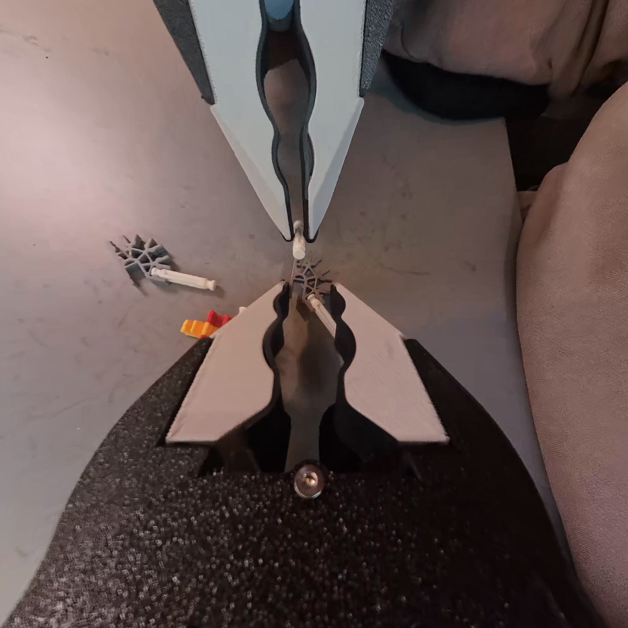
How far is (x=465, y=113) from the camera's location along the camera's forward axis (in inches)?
8.52

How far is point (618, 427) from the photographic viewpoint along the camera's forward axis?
0.453ft

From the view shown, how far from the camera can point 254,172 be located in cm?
12.3

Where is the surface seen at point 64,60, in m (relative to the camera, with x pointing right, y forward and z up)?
(-0.161, 0.170, 0.163)

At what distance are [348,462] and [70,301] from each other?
17.0cm

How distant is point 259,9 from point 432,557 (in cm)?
16.3

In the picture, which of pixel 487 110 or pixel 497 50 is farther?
pixel 487 110

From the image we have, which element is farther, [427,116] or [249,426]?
[427,116]

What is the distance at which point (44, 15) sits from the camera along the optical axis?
6.88 inches

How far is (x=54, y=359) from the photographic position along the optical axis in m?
0.130

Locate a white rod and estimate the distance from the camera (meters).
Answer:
(322, 314), 0.148 meters

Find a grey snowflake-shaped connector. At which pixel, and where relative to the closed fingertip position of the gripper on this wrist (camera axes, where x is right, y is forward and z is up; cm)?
[311, 277], offset (-0.2, 0.4, 0.7)

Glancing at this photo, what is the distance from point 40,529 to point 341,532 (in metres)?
0.151

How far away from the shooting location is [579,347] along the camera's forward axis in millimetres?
153

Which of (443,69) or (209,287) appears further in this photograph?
(443,69)

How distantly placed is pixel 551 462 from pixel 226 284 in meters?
0.218

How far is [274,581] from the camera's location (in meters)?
0.040

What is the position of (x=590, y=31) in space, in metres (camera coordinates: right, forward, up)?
(0.204, 0.194, 0.208)

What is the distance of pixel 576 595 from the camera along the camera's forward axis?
0.139 ft
